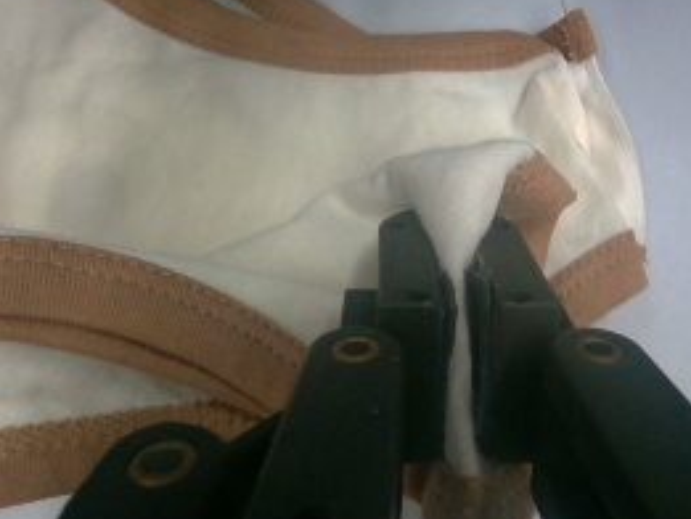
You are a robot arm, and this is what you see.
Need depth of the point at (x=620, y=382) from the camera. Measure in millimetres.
64 mm.
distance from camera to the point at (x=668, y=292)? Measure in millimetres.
It's about 125 mm away.
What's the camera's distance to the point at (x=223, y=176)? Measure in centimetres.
Close to 14.8 cm.
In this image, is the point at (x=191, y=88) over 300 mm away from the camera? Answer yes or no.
No.
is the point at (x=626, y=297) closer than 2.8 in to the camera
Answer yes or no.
No.
